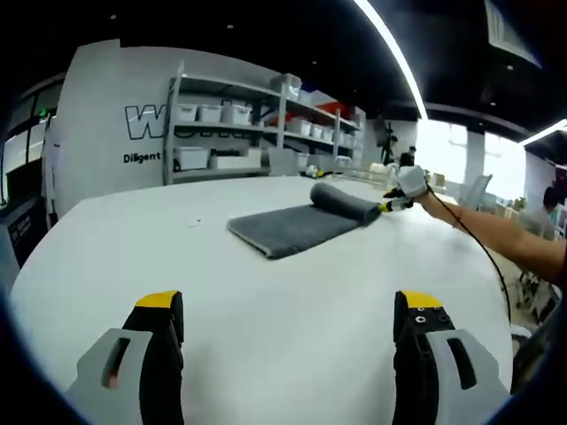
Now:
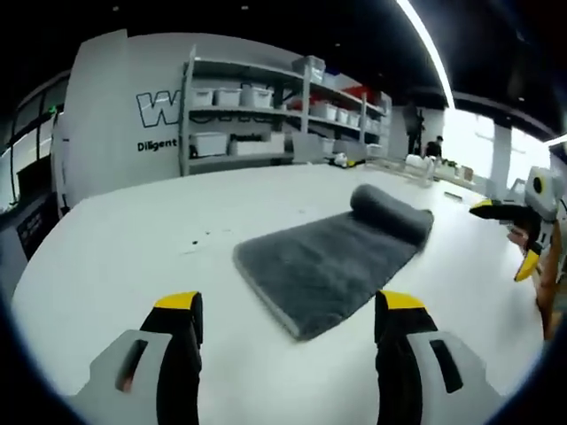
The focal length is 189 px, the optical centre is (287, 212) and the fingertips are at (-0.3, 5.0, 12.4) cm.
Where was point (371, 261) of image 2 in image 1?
[322, 228]
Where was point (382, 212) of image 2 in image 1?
[332, 198]
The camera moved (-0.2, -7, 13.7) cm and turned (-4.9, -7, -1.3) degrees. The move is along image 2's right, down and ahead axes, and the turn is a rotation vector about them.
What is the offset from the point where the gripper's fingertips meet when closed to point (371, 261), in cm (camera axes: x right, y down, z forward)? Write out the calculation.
Same point in image 1: (322, 228)
Lens distortion: too large to triangulate
Estimated depth ≈ 22.9 cm
Right of the camera ≈ 11.3 cm
Down from the camera ≈ 6.6 cm
From the fingertips = (right, down, depth) − fingertips = (11.3, 6.6, 22.9) − (-0.3, 5.0, 12.4) = (11.6, 1.6, 10.5) cm
Is that point where the fingertips would close? no
